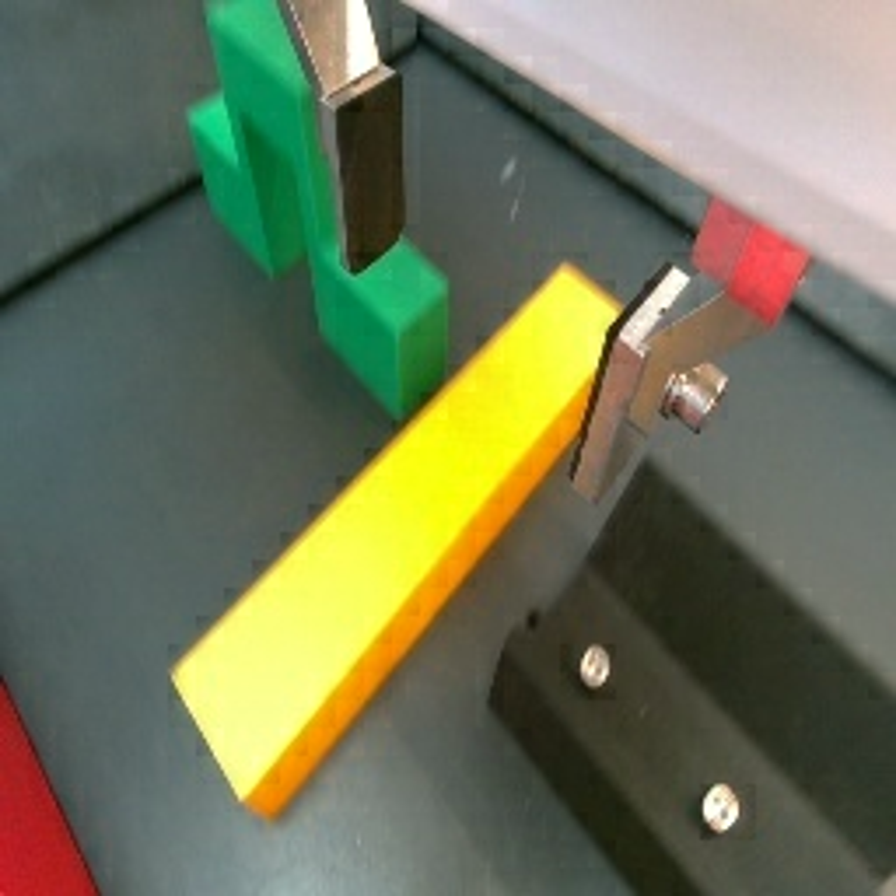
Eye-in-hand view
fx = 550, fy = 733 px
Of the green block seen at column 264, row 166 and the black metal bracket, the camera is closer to the black metal bracket.
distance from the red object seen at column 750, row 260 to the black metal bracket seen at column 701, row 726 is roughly 15 centimetres
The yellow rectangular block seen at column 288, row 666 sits 17 centimetres from the camera.
